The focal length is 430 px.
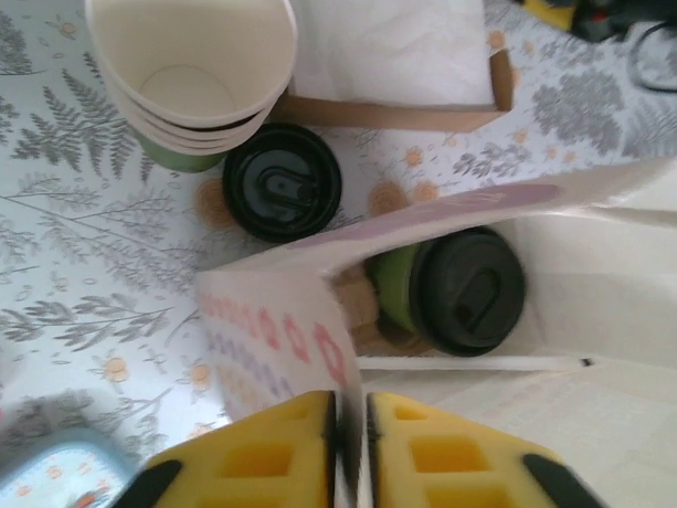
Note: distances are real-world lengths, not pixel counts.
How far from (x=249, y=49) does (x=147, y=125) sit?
0.259 feet

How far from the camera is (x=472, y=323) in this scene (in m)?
0.269

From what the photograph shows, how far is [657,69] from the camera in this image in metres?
0.556

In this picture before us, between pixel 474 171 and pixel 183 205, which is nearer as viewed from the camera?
pixel 183 205

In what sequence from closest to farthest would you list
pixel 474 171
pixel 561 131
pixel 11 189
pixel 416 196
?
pixel 11 189, pixel 416 196, pixel 474 171, pixel 561 131

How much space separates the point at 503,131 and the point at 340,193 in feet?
0.710

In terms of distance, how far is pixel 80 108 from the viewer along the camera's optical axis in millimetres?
305

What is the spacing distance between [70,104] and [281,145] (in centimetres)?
15.0

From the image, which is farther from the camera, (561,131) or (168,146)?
(561,131)

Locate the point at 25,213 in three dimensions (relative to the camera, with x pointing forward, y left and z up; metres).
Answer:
(0.290, 0.211, 0.027)

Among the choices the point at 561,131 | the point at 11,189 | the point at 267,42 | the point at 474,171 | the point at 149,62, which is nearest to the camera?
the point at 267,42

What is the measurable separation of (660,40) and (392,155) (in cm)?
45.6

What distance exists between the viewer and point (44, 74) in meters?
0.299

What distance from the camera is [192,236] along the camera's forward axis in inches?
12.93

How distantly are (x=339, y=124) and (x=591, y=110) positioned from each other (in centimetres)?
33.3

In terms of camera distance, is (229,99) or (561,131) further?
(561,131)

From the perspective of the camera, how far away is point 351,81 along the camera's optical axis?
0.337 m

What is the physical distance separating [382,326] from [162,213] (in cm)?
19.3

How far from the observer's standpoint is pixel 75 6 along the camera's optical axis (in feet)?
1.011

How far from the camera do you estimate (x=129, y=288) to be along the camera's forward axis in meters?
0.310

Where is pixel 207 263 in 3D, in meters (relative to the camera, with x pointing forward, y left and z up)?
(0.331, 0.101, -0.007)

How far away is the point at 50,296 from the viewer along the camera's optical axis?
29.2 centimetres

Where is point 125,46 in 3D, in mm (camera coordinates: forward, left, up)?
(208, 103, 100)
